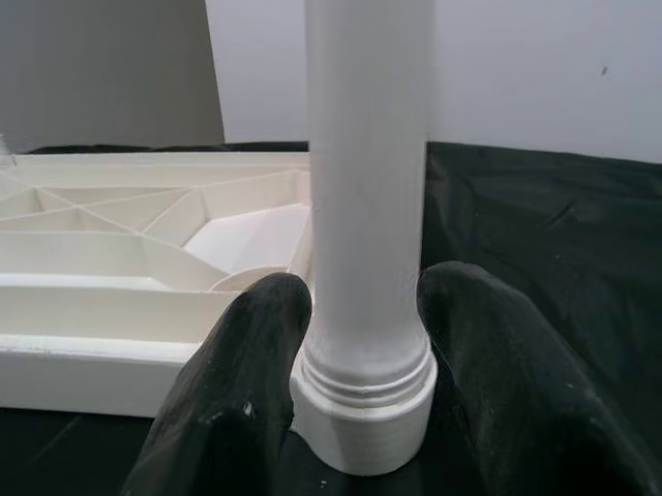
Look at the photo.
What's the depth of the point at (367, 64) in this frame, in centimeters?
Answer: 10.4
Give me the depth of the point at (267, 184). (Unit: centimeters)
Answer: 35.7
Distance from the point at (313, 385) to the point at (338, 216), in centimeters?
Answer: 5.8
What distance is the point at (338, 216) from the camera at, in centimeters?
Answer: 11.8
